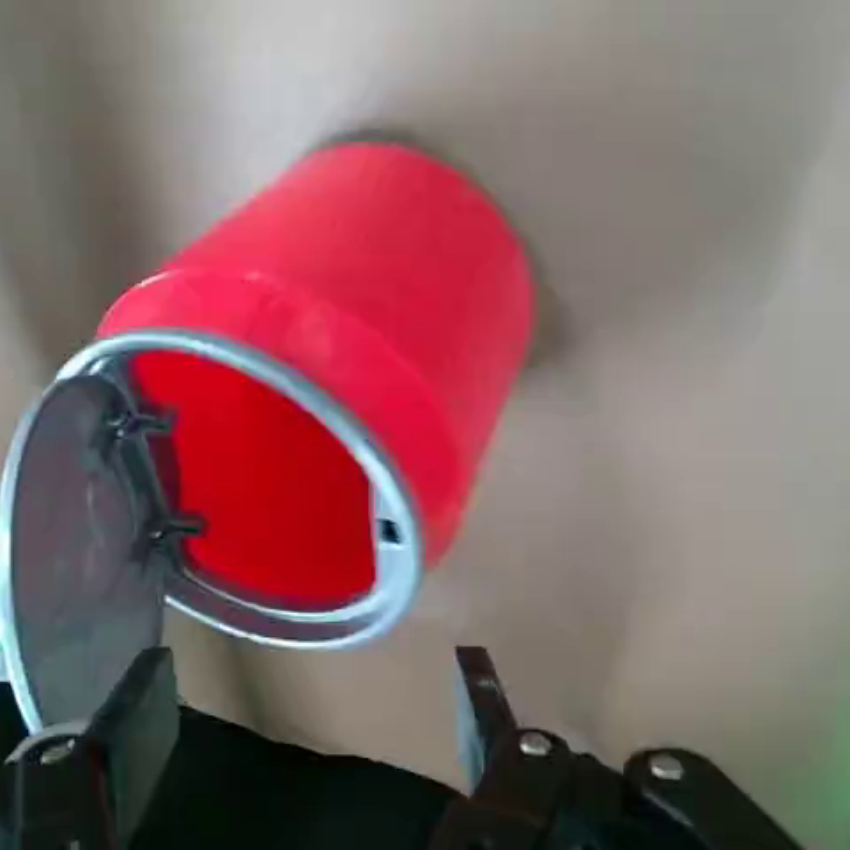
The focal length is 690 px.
[request] Determine the vertical component, in the gripper camera image, of the bin at 321,379's offset from the gripper's pointing line. Use centimetres.
[reply] up 6.2
[request] Tell me the along-axis distance from the gripper's tips to the bin at 321,379. Use centimetres. Leave out the unit.
[reply] 8.5
